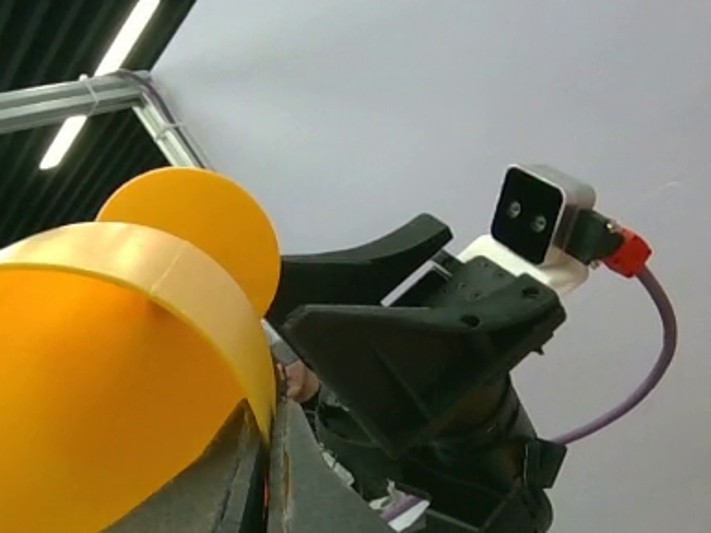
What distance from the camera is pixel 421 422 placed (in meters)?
0.294

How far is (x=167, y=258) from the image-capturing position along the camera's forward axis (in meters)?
0.127

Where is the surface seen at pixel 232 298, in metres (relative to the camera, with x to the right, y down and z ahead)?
(-0.024, 0.006, 0.136)

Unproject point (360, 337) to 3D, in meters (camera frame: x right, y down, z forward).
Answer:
(0.001, 0.027, 0.272)

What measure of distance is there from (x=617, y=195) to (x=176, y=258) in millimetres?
587

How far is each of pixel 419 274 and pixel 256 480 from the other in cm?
26.8

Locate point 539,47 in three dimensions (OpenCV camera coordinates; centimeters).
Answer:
(15.7, -18.8, 64.9)

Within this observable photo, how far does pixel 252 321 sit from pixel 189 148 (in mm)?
793

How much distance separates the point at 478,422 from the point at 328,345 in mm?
109

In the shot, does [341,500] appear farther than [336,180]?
No

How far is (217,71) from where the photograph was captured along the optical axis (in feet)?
2.783

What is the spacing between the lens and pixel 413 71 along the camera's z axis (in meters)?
0.718

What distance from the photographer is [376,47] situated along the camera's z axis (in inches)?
28.77

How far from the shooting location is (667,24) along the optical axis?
593mm

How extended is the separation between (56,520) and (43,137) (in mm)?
3591

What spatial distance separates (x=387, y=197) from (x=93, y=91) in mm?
365

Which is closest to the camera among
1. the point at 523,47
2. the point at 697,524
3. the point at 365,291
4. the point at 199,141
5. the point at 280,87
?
the point at 365,291

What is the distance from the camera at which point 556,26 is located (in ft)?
2.090

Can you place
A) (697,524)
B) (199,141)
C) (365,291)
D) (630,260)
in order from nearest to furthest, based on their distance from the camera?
(365,291) < (630,260) < (697,524) < (199,141)

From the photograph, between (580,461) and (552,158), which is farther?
(580,461)

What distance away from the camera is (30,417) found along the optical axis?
0.156 m

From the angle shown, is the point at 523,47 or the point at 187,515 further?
the point at 523,47

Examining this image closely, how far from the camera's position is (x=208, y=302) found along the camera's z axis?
12.4 cm
